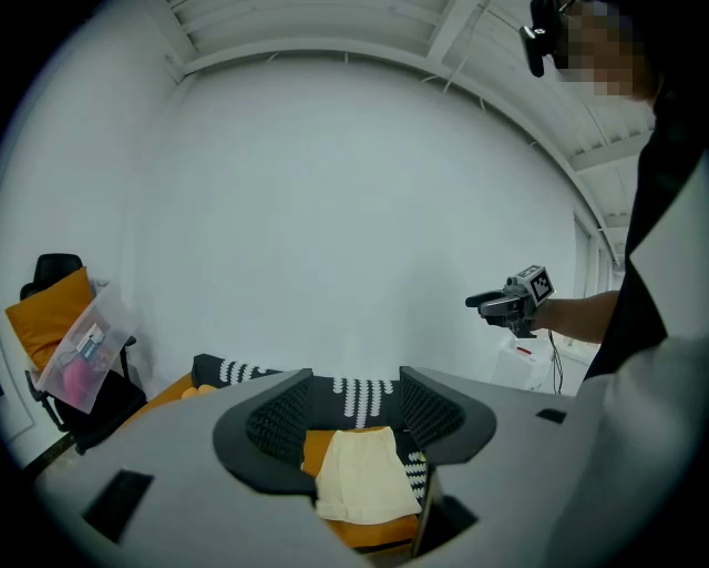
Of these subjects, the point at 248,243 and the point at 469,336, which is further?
the point at 469,336

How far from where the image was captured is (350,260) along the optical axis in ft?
2.638

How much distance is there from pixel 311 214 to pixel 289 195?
15.5cm

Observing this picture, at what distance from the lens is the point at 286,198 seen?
2.452 feet

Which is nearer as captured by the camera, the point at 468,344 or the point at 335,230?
the point at 335,230

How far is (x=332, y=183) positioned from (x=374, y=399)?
1.137m

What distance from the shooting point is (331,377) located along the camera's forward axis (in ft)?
2.718

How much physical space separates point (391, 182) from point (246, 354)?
3.970 feet

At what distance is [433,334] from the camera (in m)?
0.877

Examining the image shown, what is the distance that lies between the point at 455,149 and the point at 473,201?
37.3cm

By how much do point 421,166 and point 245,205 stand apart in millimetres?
981

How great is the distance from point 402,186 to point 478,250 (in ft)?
1.920

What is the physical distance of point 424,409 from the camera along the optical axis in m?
0.079

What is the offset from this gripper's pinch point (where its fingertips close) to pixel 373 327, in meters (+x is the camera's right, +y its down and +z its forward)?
(0.091, 0.169, 0.731)

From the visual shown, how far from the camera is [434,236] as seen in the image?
2.742 feet

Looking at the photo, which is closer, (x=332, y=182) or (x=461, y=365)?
(x=332, y=182)

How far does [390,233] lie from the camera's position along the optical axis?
32.00 inches

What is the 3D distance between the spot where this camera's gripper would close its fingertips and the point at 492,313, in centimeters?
35.4

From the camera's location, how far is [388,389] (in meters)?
0.808

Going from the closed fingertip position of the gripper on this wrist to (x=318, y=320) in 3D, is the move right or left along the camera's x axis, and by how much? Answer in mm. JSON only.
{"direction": "left", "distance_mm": 187}

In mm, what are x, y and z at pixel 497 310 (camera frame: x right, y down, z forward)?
(314, 56, 299)

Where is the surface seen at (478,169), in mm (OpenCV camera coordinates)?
(822, -771, 832)

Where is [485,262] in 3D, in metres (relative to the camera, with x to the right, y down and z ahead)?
(0.814, -0.138, 0.879)

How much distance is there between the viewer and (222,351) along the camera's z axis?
0.764 metres

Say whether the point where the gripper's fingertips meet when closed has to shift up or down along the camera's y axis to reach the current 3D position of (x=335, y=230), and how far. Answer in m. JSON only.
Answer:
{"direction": "up", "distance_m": 0.318}
